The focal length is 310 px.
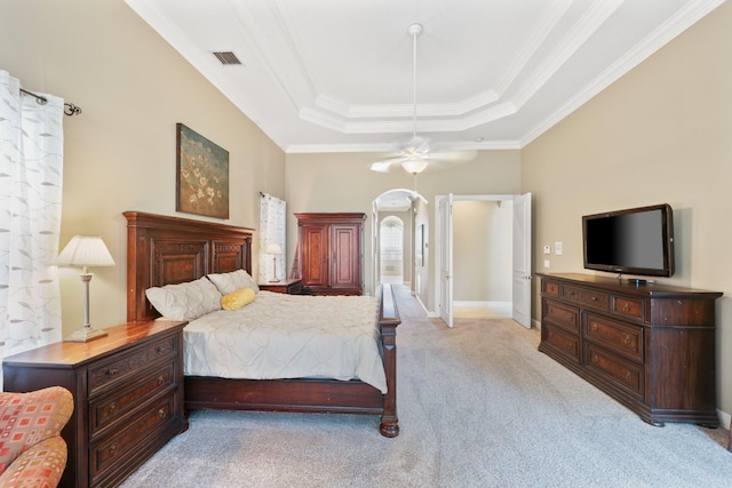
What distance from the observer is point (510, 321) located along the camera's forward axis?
546cm

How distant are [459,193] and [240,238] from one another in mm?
3876

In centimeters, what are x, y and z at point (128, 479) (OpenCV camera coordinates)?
(-138, 137, 181)

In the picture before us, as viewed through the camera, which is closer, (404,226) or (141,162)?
(141,162)

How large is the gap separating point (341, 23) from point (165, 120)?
1.85 metres

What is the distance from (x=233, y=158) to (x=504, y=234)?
220 inches

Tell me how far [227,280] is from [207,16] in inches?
96.9

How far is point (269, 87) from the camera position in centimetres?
379

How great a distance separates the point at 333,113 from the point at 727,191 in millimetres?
4335

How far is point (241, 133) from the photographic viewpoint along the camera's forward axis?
13.8 feet

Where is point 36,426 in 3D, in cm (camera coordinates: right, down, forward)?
(-125, 69, 118)

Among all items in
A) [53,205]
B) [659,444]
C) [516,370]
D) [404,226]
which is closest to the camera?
[53,205]

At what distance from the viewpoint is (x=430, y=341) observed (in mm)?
4418

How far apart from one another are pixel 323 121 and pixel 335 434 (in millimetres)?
4209

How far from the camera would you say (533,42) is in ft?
10.4

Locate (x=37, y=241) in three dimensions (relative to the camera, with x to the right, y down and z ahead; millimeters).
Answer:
(-1817, -13, 1716)

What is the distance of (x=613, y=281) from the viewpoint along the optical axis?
9.95 feet

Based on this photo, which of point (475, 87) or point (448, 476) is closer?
point (448, 476)

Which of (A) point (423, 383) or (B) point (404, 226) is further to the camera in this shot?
(B) point (404, 226)

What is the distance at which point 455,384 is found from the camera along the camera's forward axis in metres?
3.06

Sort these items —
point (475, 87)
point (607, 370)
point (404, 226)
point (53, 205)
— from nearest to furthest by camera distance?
point (53, 205) < point (607, 370) < point (475, 87) < point (404, 226)

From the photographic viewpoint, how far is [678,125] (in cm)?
262

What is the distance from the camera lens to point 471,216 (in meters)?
6.85
